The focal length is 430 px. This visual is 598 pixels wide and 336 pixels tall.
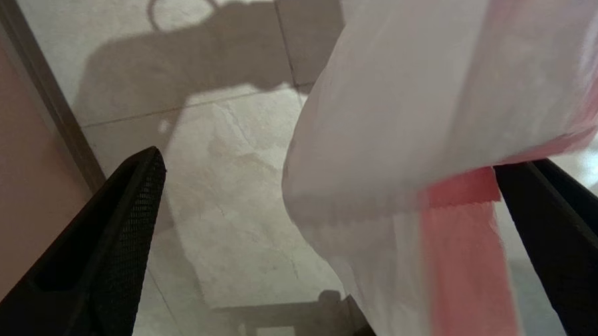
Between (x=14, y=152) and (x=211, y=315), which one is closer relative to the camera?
(x=14, y=152)

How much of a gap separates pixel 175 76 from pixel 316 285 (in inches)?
14.37

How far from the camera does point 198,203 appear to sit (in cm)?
62.2

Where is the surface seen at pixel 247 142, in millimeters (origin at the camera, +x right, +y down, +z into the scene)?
(-70, -33, 562)

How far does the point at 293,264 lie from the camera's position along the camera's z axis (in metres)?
0.647

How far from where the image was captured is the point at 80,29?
0.521 metres

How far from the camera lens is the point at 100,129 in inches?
23.14

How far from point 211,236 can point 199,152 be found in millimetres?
140

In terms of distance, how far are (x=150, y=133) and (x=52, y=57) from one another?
15.2cm

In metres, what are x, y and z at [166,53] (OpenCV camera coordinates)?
(-0.161, -0.138, 0.520)

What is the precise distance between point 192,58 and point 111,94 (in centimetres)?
12.9

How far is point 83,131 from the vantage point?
1.952 feet

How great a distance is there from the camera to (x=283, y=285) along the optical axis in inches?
26.33

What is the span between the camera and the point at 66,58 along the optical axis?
54.3cm

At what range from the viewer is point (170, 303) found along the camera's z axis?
72.9cm

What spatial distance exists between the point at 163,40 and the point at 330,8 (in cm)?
20.0

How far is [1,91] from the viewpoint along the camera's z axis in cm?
48.7

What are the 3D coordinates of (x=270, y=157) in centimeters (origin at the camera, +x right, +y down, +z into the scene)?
(-4.0, -1.4, 56.8)

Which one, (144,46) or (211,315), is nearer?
(144,46)

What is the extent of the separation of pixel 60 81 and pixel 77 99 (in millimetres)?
30

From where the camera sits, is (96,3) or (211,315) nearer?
(96,3)
